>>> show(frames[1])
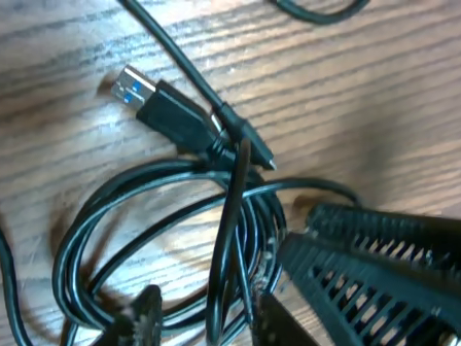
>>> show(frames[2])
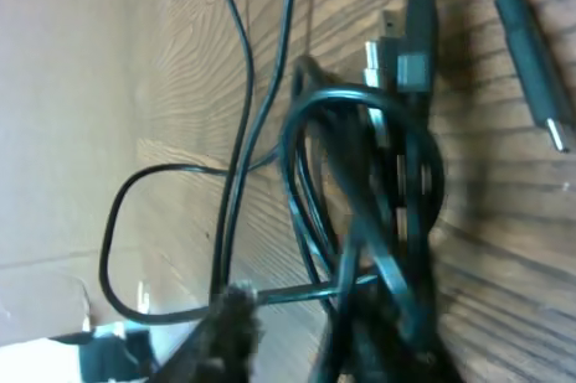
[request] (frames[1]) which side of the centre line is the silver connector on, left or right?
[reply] left
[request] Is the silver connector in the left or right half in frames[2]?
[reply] right
